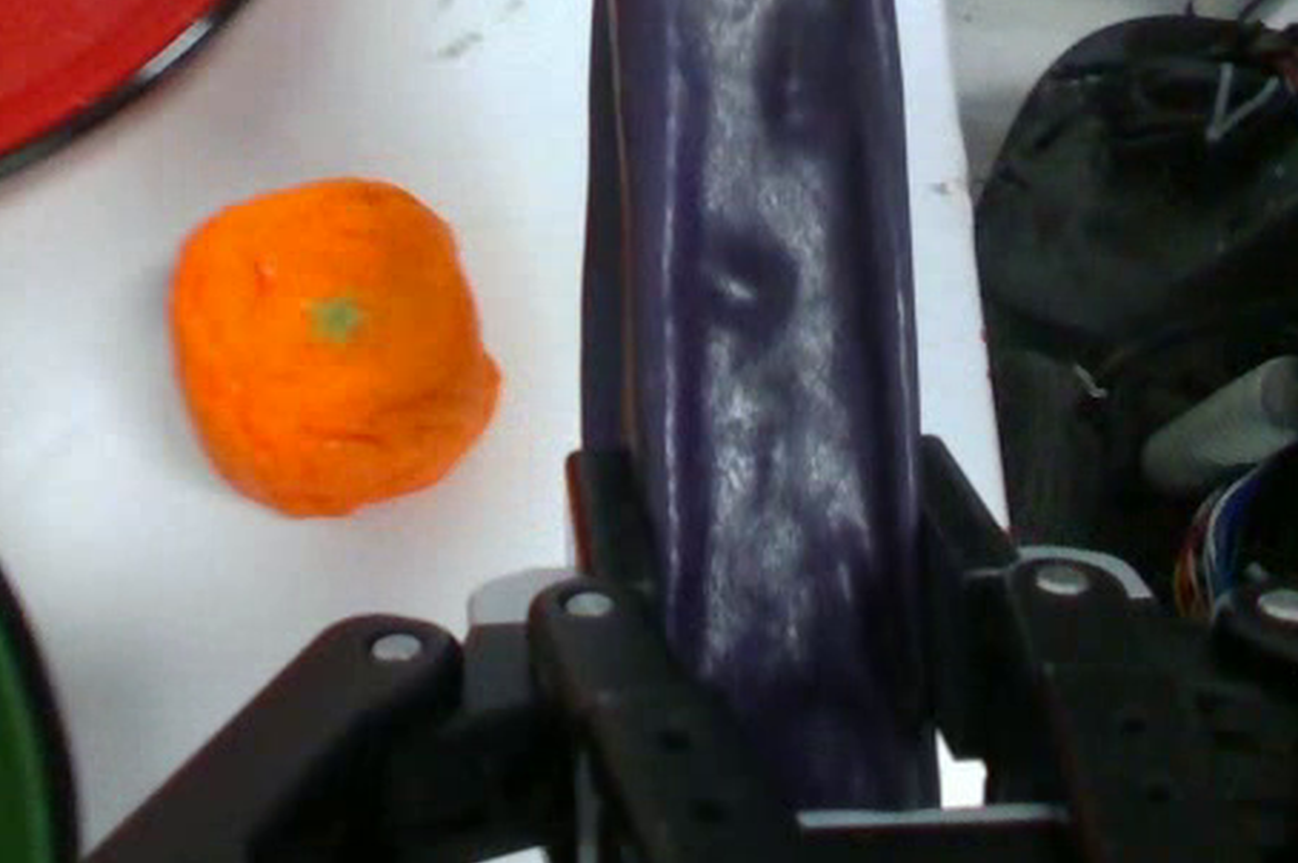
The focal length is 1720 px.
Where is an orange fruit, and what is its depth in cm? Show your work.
Position in the image: (341, 378)
Edges: (278, 192), (378, 499)
Apparent size = sqrt((378 - 278)**2 + (499 - 192)**2) = 323 px
Real size ~ 5.7 cm
Distance = focal length * real size / apparent size = 1720 * 5.7 / 323 = 30.4 cm
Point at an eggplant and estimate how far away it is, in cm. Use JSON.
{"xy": [747, 227], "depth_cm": 17.5}
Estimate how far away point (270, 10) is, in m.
0.357
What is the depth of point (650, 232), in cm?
17.6
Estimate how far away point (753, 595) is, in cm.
16.9
